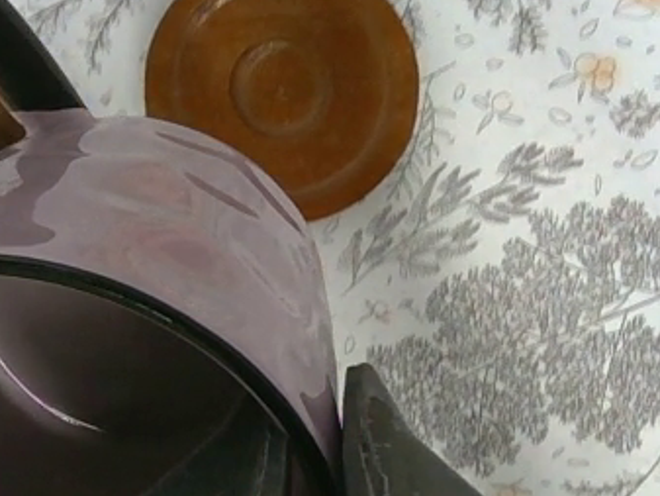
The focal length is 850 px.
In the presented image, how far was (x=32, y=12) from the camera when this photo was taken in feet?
1.15

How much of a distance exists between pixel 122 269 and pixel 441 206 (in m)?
0.26

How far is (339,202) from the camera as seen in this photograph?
341mm

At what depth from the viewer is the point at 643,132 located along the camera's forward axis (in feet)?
1.13

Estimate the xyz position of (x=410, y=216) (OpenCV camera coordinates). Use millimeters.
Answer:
(33, -13, 351)

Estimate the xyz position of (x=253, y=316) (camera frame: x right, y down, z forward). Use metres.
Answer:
(-0.010, 0.009, 0.108)

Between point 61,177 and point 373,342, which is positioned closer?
point 61,177

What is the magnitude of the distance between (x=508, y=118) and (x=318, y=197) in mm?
84

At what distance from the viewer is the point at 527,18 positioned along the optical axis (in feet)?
1.13

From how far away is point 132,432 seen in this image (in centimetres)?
16.0

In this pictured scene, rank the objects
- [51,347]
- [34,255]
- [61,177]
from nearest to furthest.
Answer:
[34,255], [61,177], [51,347]

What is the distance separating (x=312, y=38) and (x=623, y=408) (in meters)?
0.20

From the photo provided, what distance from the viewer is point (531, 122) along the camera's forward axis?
346 millimetres

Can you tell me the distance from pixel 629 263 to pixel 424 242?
8.5 centimetres

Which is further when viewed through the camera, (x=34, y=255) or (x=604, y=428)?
(x=604, y=428)

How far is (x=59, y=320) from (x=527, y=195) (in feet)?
0.78

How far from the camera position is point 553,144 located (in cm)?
34.7

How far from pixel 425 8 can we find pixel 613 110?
86 millimetres

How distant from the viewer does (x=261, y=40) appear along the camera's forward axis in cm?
34.0

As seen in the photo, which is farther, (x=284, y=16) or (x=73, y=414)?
(x=284, y=16)

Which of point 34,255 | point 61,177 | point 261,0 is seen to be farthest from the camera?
point 261,0

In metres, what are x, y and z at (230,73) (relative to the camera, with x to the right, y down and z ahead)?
(-0.040, -0.070, 0.341)

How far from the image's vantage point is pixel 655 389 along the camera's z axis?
0.35 m
